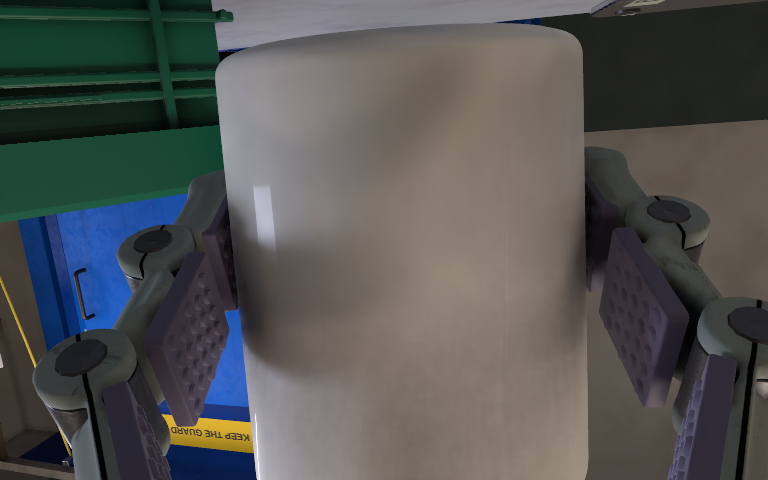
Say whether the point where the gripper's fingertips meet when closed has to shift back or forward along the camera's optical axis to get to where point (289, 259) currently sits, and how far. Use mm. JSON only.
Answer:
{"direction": "back", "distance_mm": 36}

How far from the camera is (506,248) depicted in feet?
0.330

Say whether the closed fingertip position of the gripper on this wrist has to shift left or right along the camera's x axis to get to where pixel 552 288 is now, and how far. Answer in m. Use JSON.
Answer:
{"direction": "right", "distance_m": 0.025}

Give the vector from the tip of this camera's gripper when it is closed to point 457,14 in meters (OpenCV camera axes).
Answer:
(0.058, -0.190, 0.368)

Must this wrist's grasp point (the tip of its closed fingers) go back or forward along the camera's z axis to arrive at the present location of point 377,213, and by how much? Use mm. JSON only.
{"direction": "back", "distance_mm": 44}

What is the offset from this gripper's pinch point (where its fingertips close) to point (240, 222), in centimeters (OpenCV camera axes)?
(-3.3, 0.0, -2.6)

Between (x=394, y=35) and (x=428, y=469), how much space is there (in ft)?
0.243

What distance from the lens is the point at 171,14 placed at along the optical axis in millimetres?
234

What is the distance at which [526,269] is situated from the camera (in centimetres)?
10.3

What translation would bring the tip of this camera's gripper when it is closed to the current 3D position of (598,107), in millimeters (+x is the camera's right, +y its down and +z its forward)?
(925, -571, 2427)

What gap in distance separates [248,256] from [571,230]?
6.1 cm

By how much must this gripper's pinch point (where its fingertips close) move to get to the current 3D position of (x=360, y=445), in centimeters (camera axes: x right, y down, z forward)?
(-1.0, 4.1, -3.4)

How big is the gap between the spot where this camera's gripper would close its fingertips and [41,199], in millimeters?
143

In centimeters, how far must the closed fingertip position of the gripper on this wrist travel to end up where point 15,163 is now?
14.7

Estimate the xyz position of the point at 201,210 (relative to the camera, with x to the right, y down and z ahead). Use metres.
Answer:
(-0.040, -0.006, 0.129)

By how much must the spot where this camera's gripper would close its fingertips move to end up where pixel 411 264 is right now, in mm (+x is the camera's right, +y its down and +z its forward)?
(-1, 8, -42)

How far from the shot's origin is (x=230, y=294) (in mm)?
132

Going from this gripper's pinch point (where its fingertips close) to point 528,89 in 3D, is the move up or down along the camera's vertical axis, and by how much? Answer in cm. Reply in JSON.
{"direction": "up", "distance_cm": 2.1}

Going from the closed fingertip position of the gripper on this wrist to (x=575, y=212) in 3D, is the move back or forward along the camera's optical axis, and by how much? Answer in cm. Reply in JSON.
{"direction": "back", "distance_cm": 2.8}

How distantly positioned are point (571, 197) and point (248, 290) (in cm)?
6.4
